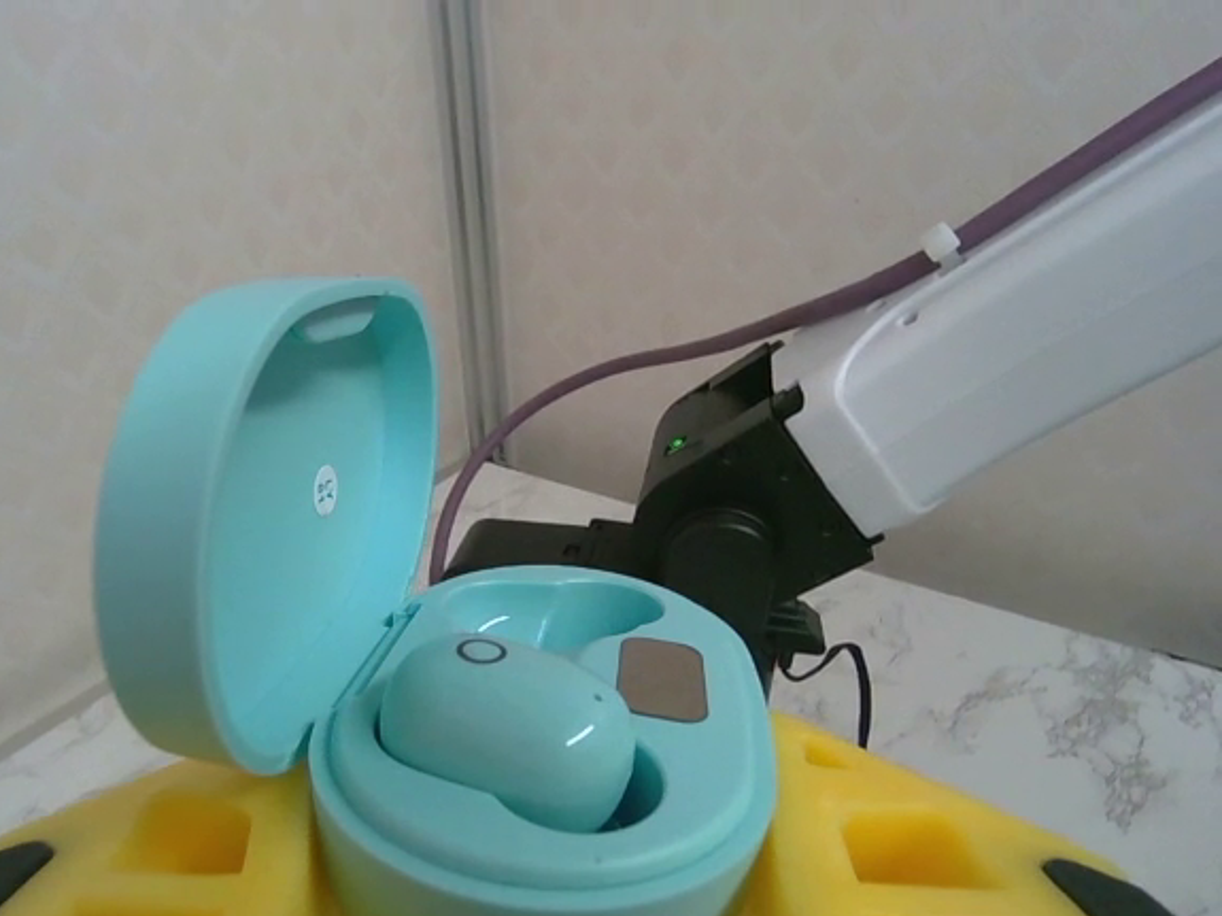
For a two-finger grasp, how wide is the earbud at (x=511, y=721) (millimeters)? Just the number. 12
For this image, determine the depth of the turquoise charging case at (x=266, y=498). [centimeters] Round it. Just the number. 8
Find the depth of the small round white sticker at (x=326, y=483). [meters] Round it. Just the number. 0.09
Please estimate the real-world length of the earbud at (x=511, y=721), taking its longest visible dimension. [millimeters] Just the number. 21
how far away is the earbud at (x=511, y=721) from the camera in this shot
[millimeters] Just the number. 63
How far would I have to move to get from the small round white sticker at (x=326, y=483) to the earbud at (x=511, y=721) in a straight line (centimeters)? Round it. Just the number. 4
